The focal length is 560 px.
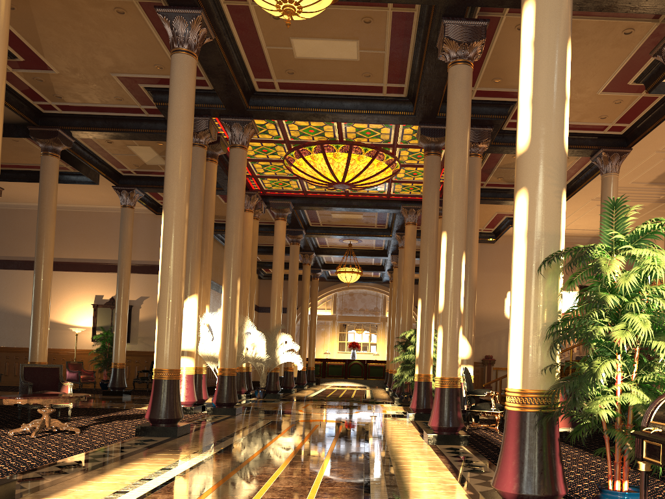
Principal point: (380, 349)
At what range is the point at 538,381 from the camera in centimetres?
375

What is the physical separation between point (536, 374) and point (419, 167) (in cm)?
1183

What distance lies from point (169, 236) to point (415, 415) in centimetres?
570

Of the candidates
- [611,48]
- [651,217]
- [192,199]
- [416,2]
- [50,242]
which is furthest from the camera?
[651,217]

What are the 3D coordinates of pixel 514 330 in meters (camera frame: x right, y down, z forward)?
(0.94, -0.13, 3.86)

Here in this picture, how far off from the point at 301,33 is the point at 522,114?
6338 mm

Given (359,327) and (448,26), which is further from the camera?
(359,327)

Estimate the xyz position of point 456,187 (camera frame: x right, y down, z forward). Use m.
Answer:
(1.08, -2.27, 7.90)

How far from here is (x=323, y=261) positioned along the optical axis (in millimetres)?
28013

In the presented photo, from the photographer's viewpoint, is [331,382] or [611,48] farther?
[331,382]

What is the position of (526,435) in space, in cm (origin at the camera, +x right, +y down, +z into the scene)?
(100, 56, 374)

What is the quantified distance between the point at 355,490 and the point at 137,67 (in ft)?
29.9

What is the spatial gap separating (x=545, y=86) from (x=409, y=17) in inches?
219

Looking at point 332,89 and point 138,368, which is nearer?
point 332,89

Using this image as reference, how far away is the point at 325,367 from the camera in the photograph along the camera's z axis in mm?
30079

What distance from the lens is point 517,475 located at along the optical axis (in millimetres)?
3716

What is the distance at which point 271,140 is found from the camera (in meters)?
13.0

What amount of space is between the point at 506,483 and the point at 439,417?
13.3ft

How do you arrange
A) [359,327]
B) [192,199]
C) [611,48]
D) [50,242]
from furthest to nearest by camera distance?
[359,327] > [50,242] > [192,199] > [611,48]

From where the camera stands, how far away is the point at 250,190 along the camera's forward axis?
15936 millimetres

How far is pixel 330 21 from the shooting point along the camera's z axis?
8497mm

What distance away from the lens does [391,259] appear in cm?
2437

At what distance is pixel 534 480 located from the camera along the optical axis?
367 centimetres
